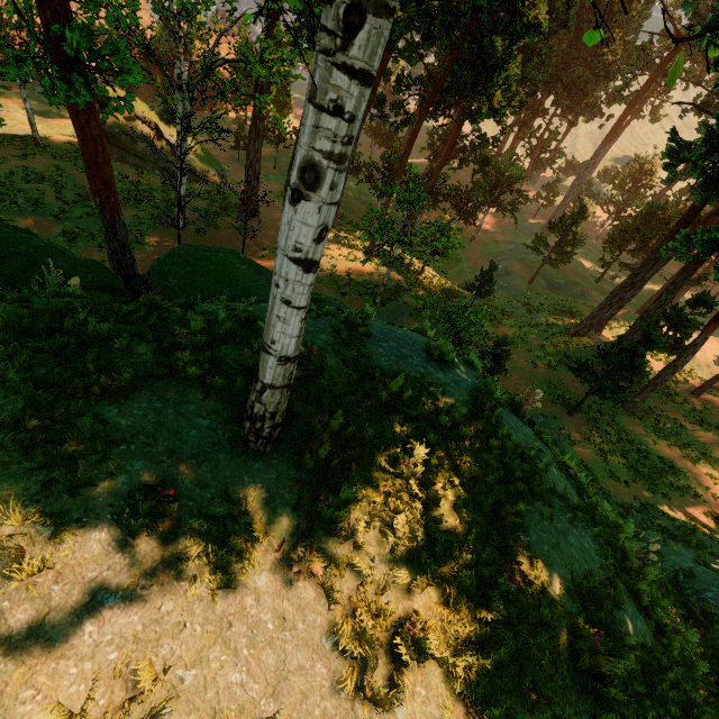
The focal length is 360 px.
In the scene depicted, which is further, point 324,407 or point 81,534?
point 324,407

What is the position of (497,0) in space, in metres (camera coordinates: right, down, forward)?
(8.07, -21.06, 21.09)

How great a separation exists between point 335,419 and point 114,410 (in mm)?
2817

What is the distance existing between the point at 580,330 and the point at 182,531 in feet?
93.1

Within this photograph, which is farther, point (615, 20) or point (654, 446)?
point (615, 20)

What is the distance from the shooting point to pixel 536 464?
22.6ft

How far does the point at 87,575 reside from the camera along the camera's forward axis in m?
3.19

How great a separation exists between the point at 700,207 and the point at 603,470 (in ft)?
49.4

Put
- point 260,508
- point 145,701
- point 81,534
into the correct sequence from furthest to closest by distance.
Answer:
point 260,508 > point 81,534 > point 145,701

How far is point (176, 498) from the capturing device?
399cm

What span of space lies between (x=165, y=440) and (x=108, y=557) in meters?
1.33

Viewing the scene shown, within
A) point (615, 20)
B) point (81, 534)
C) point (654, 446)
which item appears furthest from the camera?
point (615, 20)

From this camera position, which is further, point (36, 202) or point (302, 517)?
point (36, 202)

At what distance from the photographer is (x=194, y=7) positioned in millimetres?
13016

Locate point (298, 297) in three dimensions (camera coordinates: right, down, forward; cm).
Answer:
(-56, -57, 326)

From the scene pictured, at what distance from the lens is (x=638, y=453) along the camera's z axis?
62.3 ft

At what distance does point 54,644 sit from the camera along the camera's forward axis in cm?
284

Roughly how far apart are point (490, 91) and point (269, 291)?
20423 millimetres

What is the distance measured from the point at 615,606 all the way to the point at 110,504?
288 inches

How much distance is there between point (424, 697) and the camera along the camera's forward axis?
362 cm

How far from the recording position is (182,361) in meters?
5.14

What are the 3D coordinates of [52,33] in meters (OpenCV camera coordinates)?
(-5.09, -5.41, 5.96)

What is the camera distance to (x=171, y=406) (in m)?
4.72
